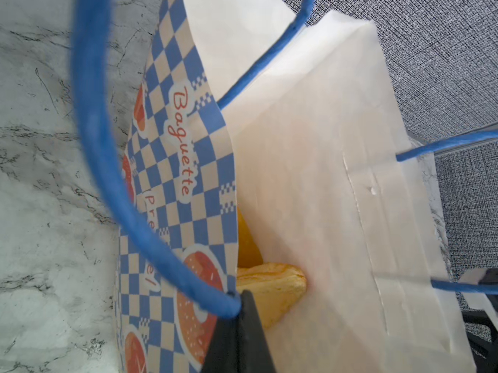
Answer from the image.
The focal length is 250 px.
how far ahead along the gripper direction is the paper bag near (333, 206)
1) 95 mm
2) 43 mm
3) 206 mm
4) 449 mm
1) 95 mm
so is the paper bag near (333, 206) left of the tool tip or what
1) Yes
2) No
2) No
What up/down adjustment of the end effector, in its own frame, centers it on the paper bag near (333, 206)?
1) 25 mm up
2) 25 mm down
2) 25 mm down
